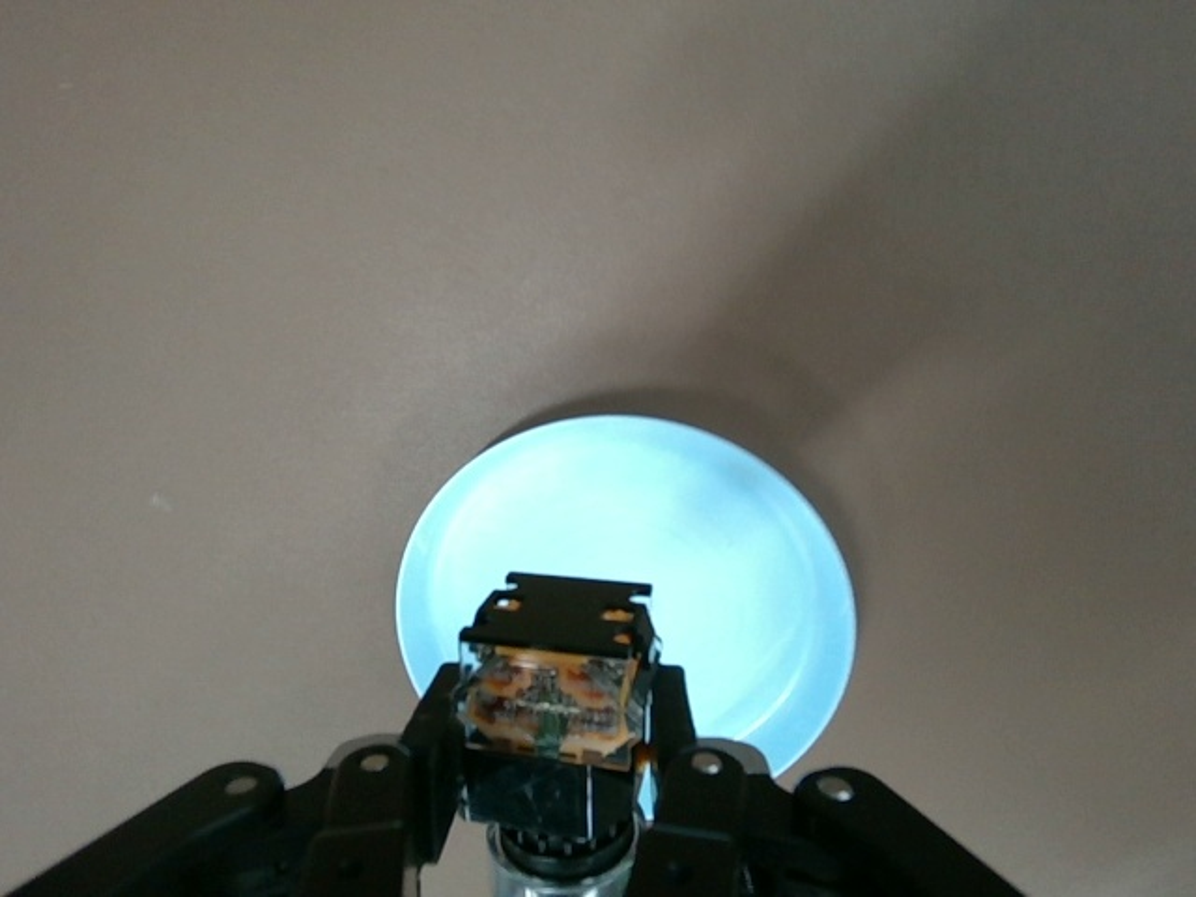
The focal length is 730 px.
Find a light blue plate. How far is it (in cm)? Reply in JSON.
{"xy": [632, 499], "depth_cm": 28.8}
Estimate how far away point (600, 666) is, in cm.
13.0
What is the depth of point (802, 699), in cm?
30.2
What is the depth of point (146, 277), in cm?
28.7
